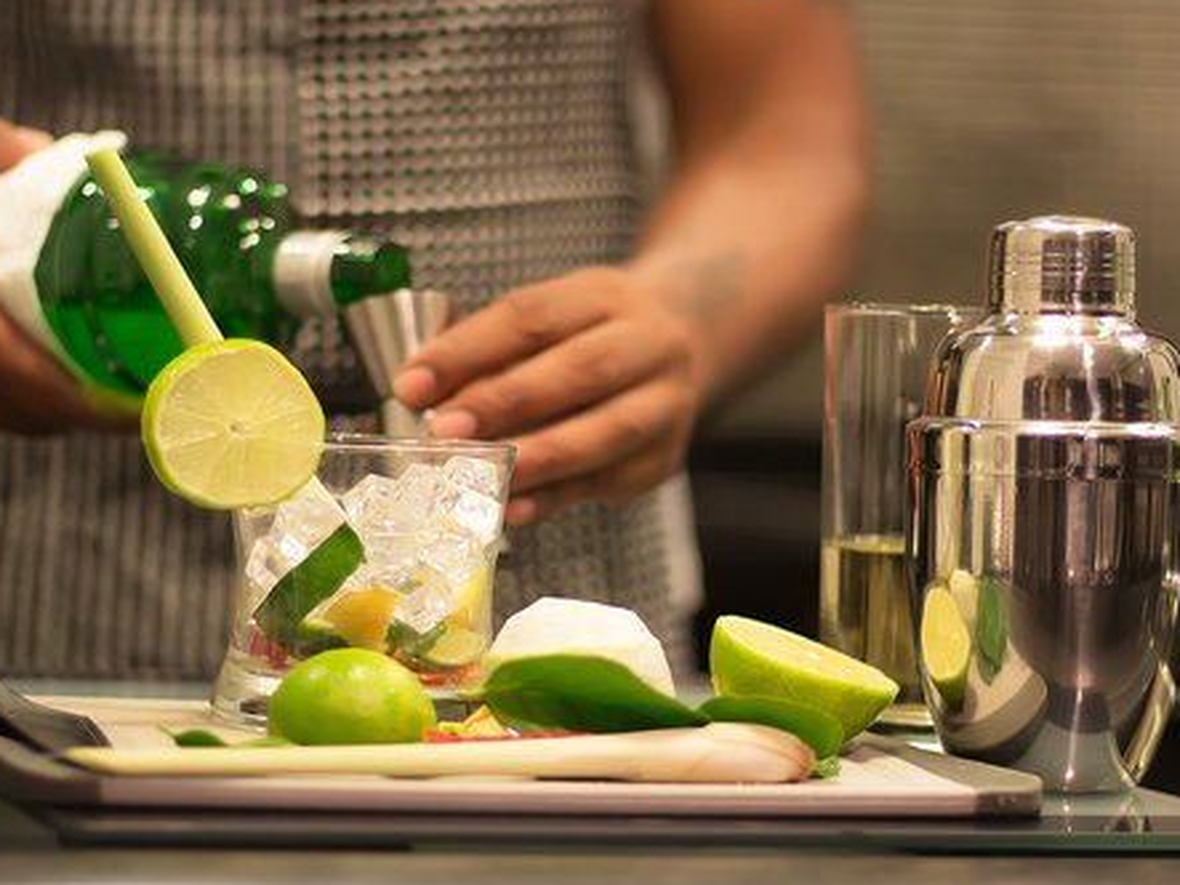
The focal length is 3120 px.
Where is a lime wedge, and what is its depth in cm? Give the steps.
Location: (795, 673)
Edges: (709, 641), (890, 702)
Apparent size = sqrt((890 - 709)^2 + (702 - 641)^2) = 191 px
Real size ≈ 5.9 cm
Depth = focal length * real size / apparent size = 3120 * 5.9 / 191 = 96.4 cm
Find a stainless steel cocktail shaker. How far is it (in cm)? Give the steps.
Location: (1056, 515)
Edges: (1050, 787), (1061, 217)
Apparent size = sqrt((1061 - 1050)^2 + (787 - 217)^2) = 570 px
Real size ≈ 17.5 cm
Depth = focal length * real size / apparent size = 3120 * 17.5 / 570 = 95.8 cm
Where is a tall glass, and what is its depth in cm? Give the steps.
Location: (872, 483)
Edges: (877, 307), (883, 718)
Apparent size = sqrt((883 - 877)^2 + (718 - 307)^2) = 411 px
Real size ≈ 14.4 cm
Depth = focal length * real size / apparent size = 3120 * 14.4 / 411 = 109.3 cm
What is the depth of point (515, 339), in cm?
126.0
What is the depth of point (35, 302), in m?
1.187
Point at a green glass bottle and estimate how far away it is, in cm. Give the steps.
Location: (214, 257)
Edges: (35, 286), (400, 246)
Apparent size = sqrt((400 - 35)^2 + (286 - 246)^2) = 367 px
Real size ≈ 13.9 cm
Depth = focal length * real size / apparent size = 3120 * 13.9 / 367 = 118.2 cm
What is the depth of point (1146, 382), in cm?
95.4
